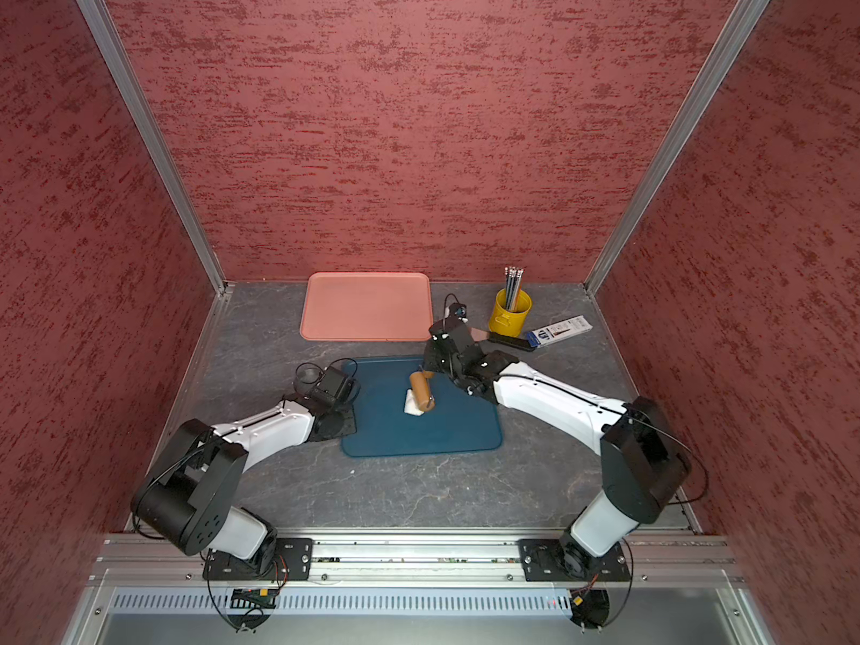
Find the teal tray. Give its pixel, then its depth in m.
(456, 421), 0.934 m
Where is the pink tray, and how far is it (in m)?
(338, 306), 1.181 m
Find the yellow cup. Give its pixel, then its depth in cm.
(503, 321), 104.2 cm
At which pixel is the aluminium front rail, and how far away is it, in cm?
(672, 561), 77.0 cm
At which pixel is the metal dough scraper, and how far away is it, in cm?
(498, 338), 108.5 cm
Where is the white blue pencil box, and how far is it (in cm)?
(543, 335), 109.5 cm
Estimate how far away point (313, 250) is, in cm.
117.2
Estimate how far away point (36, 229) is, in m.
0.612
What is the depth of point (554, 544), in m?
0.770
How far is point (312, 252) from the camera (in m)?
1.181
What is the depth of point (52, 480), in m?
0.651
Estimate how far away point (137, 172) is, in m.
0.870
